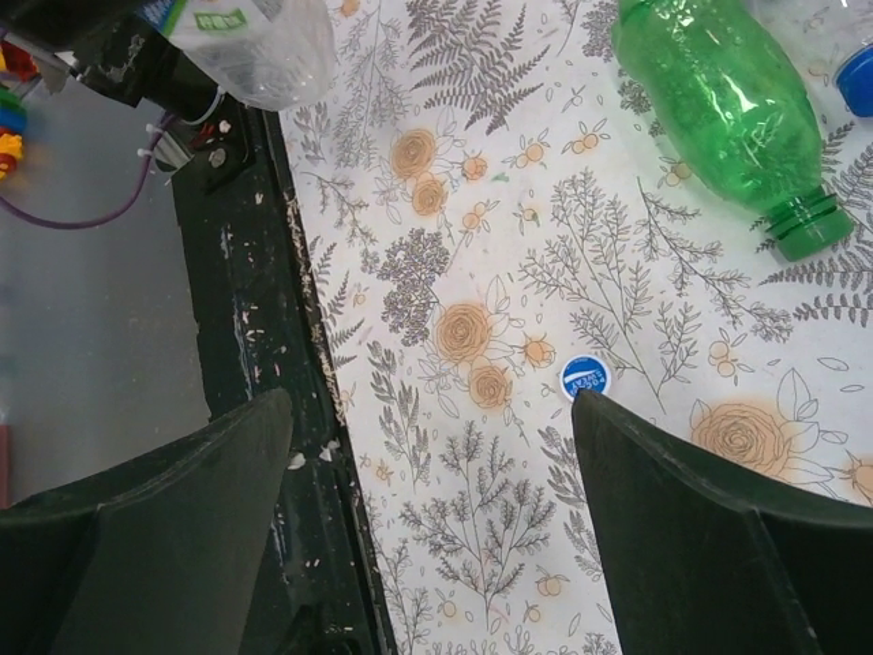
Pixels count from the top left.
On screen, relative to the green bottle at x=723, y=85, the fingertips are lower.
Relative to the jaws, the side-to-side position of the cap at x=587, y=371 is 84 mm right.
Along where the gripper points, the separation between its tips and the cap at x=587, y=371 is 94 mm.
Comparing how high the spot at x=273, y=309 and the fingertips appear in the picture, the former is higher.
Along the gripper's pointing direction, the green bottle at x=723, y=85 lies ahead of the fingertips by 166 mm.
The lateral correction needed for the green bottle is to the right.
